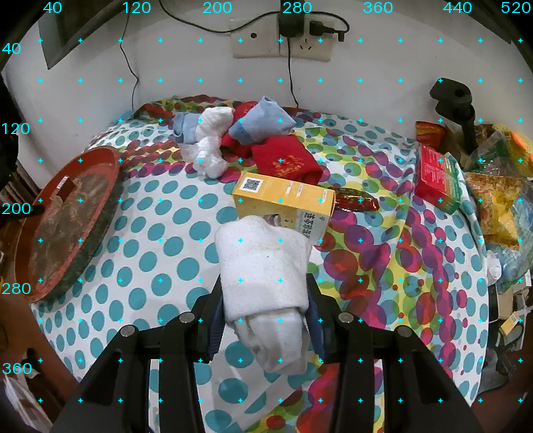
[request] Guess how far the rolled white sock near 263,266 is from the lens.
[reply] about 0.091 meters
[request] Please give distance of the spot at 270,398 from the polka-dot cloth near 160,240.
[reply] about 0.193 meters
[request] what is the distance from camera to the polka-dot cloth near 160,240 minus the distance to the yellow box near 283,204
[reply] about 0.046 meters
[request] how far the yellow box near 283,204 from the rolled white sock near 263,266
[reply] about 0.084 meters
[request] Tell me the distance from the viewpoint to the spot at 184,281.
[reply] about 0.184 meters
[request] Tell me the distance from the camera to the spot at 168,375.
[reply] about 0.045 meters
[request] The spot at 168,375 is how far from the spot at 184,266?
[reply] about 0.157 meters
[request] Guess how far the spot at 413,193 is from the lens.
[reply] about 0.230 meters
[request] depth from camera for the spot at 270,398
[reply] about 0.106 meters
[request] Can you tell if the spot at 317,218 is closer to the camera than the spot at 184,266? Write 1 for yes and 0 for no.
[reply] 1
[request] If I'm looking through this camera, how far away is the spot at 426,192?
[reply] about 0.214 meters
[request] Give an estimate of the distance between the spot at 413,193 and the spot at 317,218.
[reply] about 0.180 meters
